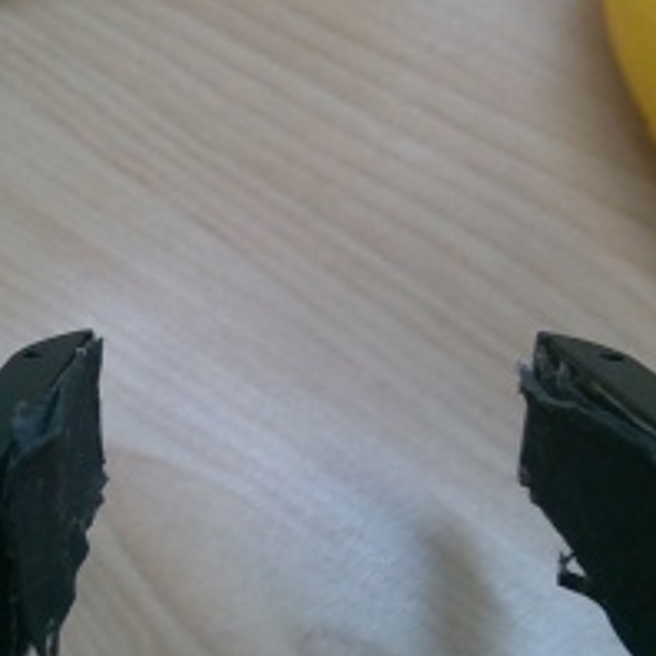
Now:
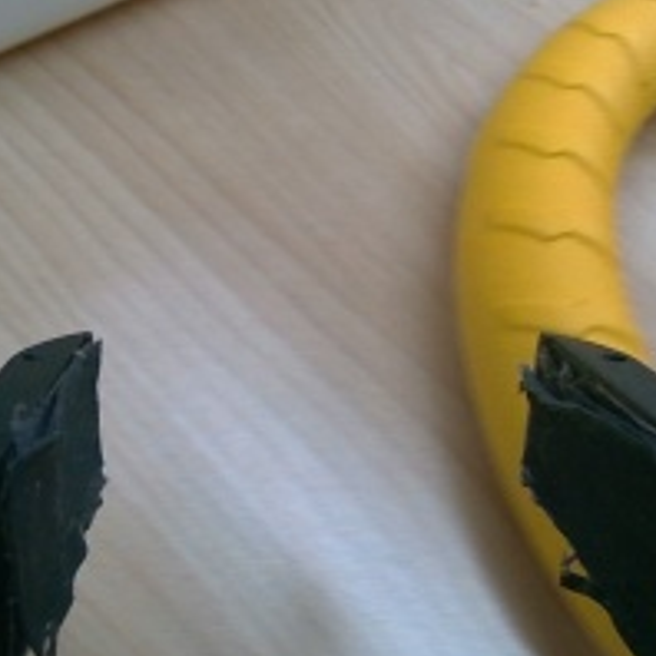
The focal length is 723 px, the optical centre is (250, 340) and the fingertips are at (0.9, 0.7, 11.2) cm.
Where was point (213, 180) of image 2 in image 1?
[317, 18]
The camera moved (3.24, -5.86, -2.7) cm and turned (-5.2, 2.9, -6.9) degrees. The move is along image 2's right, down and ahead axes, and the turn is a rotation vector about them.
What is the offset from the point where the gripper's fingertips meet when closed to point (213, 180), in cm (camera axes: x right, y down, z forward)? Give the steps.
Same point in image 1: (317, 18)
Lens distortion: small
Corrected for the turn = (317, 18) rotated by (5.2, -2.9, 6.9) degrees = (326, -53)
Parallax in y = -53 - 180 = -233 px
Pixels from centre = -53 - 340 = -393 px
Depth = (focal length · move down - pixels from centre · move ahead) / parallax = (723 · (-5.86) - (-393) · (-2.7)) / (-233) = (-4236.78 - 1061.1) / (-233) = -5297.88 / (-233) = 22.7 cm
Right of the camera = (x - centre x) · depth / focal length = (213 - 250) · 22.7 / 723 = -1.2 cm
Down from the camera = (y - centre y) · depth / focal length = (180 - 340) · 22.7 / 723 = -5.0 cm
From the fingertips = (right, down, depth) - fingertips = (-1.2, -5.0, 22.7) - (0.9, 0.7, 11.2) = (-2.1, -5.7, 11.5) cm
Is that point where the fingertips would close? no
